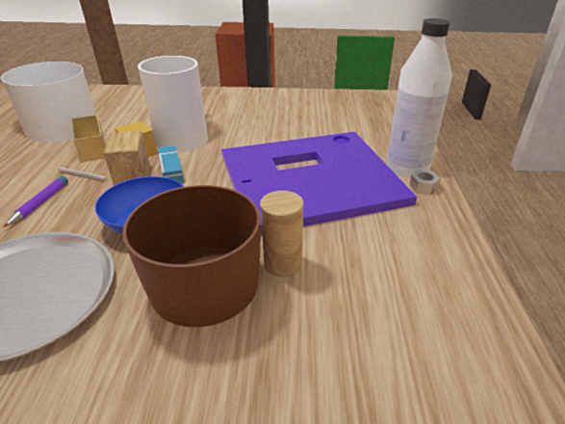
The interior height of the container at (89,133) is 1.3in.
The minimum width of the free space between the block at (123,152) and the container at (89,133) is 1.7in.
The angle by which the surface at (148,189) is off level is 57°.
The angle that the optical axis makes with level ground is 36°.
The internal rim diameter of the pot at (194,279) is 4.3in.
